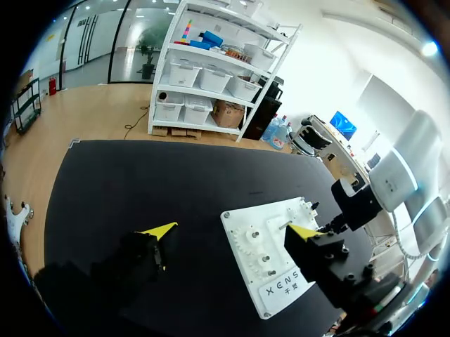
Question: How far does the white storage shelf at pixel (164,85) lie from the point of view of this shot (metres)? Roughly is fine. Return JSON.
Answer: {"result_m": 1.02}

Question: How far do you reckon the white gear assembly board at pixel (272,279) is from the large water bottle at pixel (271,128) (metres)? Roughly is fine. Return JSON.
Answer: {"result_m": 1.95}

